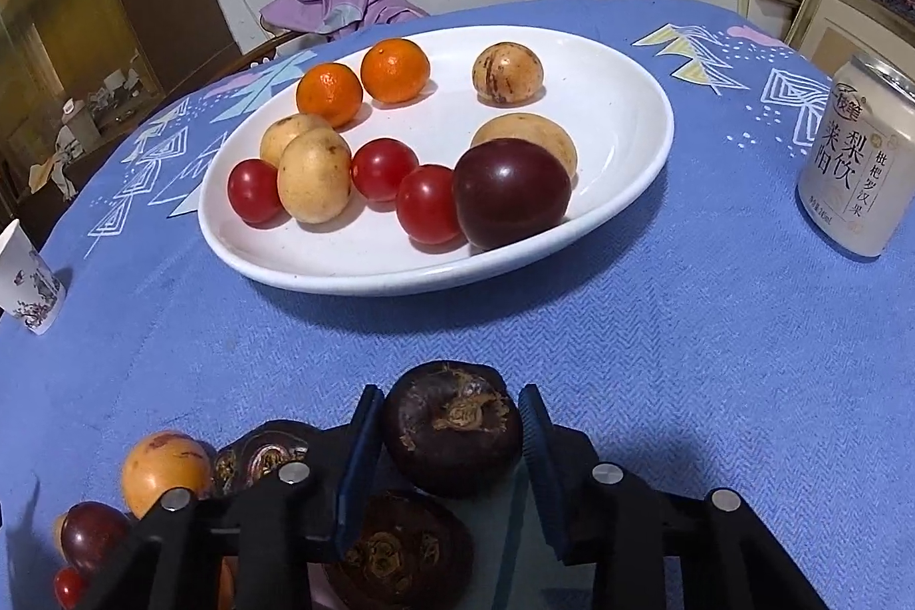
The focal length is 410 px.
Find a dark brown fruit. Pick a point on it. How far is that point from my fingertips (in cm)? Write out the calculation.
Where the fingertips would meet: pixel (456, 405), depth ≈ 12.9 cm
Dark brown fruit: pixel (451, 432), depth ≈ 10.3 cm
Forward = object depth - fingertip depth = 10.3 - 12.9 = -2.6 cm
Right of the fingertips ≈ -0.2 cm
Down from the fingertips ≈ 0.0 cm
Straight-line distance = sqrt(forward^2 + right^2 + down^2) = sqrt((-2.6)^2 + (-0.2)^2 + 0.0^2) = 2.6 cm
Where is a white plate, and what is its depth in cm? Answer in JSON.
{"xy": [624, 106], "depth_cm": 19.3}
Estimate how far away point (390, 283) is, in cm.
12.3
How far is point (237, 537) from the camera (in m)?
0.063
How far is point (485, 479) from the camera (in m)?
0.102
